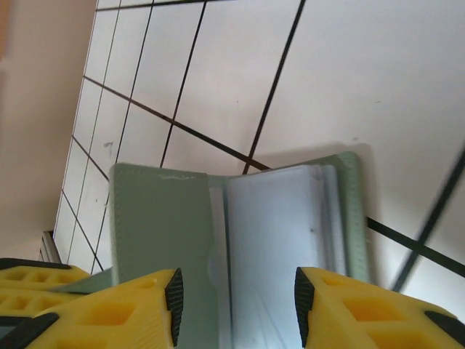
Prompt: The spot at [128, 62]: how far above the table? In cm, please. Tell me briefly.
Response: It's 0.0 centimetres up.

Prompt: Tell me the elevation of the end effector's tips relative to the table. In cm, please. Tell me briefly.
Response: I'd estimate 6.2 centimetres.

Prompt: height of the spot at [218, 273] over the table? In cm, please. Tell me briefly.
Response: It's 1.6 centimetres up.

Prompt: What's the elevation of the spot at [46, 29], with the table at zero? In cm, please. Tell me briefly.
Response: Its height is 4.8 centimetres.

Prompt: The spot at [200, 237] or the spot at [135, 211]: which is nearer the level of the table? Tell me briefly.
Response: It's the spot at [200, 237].

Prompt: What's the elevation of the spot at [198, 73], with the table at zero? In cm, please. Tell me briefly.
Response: Its height is 0.0 centimetres.

